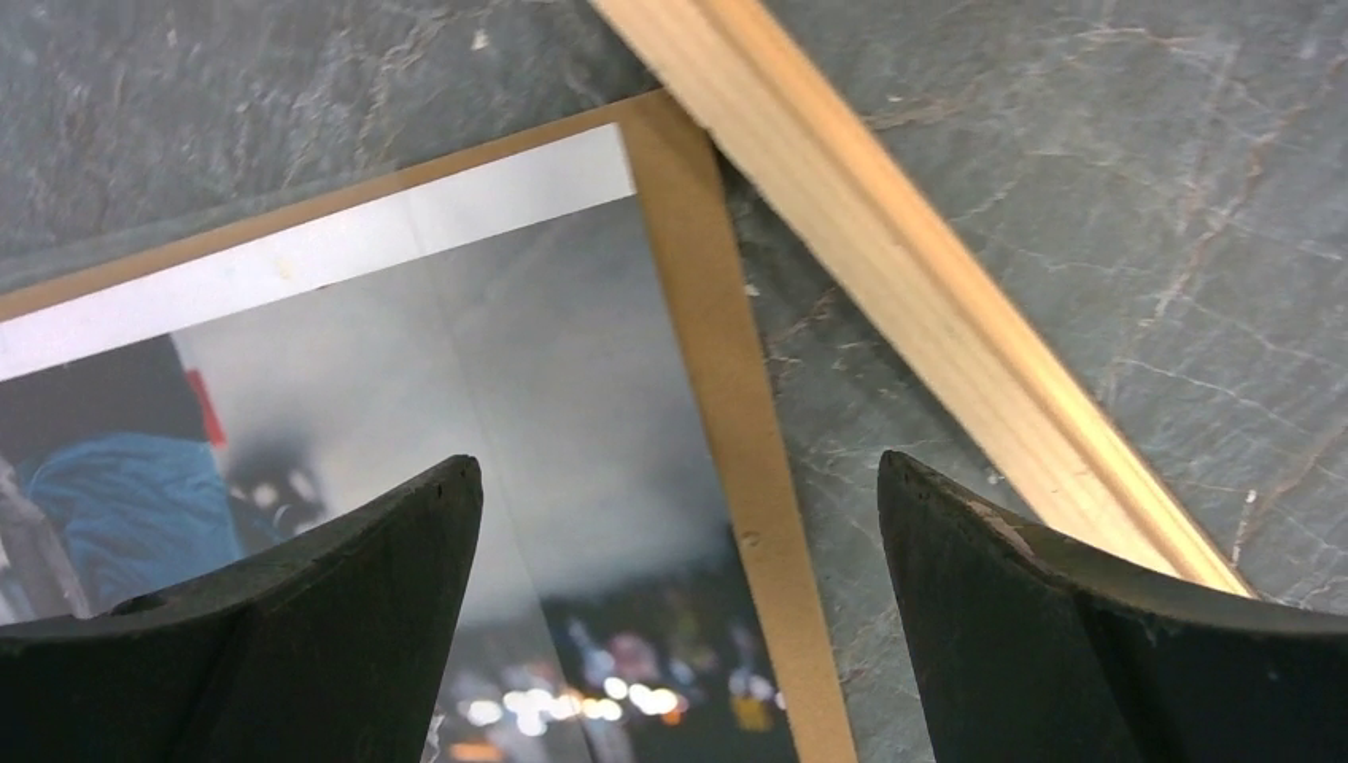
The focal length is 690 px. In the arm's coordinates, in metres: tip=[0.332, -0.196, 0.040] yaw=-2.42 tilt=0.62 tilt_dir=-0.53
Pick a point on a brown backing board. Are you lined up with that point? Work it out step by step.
Brown backing board: pixel (698, 271)
Where the gripper would land, going straight down: (699, 427)
Gap right in the picture ≈ 0.000 m
Gap up in the picture ≈ 0.039 m
Picture right, in the arm's axes = (cos(yaw), sin(yaw)) = (cos(-2.42), sin(-2.42)) = (-0.751, -0.661)
Picture up, in the arm's axes = (-sin(yaw), cos(yaw)) = (0.661, -0.751)
Move = gap right × picture right + gap up × picture up = 0.000 × (-0.751, -0.661) + 0.039 × (0.661, -0.751) = (0.026, -0.029) m
New position = tip + move = (0.332, -0.196) + (0.026, -0.029) = (0.358, -0.225) m
Distance to move = √(0.026² + (-0.029)²) = 0.039 m
Lined up (within 0.02 m)? 0.039 ≥ 0.02, so no
